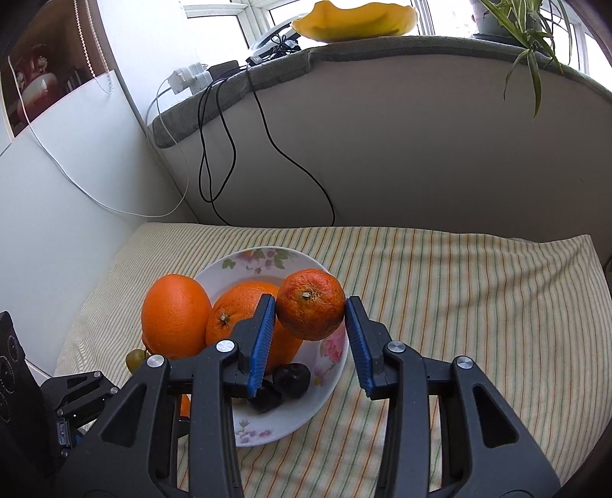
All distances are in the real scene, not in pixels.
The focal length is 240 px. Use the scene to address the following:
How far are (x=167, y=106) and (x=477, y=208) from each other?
0.72 metres

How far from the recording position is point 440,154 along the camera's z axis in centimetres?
28.1

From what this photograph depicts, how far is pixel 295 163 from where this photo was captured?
1.242 feet

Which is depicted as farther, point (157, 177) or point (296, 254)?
point (157, 177)

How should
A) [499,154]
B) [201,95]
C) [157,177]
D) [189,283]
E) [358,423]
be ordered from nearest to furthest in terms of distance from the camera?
[358,423] → [189,283] → [499,154] → [201,95] → [157,177]

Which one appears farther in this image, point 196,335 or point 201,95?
point 201,95

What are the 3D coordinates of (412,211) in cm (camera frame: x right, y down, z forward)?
(17.8, -5.2, 37.2)

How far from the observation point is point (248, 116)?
13.12 inches

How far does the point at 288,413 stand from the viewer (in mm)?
121

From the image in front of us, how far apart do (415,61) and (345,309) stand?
0.965 ft

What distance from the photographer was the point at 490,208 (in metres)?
0.30

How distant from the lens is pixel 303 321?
0.11 metres

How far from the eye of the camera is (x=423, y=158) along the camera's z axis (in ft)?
0.98

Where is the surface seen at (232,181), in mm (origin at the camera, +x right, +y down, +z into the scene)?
(-152, -123, 449)

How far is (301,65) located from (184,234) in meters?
0.32

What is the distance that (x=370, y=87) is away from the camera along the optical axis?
251mm

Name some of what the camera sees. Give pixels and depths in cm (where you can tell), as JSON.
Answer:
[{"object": "striped cloth", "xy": [477, 306], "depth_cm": 14.9}, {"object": "floral white plate", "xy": [333, 379], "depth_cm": 12.4}, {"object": "mandarin", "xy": [311, 304], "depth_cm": 11.0}, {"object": "green-yellow fruit", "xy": [134, 359], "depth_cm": 17.3}, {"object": "yellow bowl", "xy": [356, 20]}]

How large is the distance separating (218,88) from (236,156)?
0.13 metres
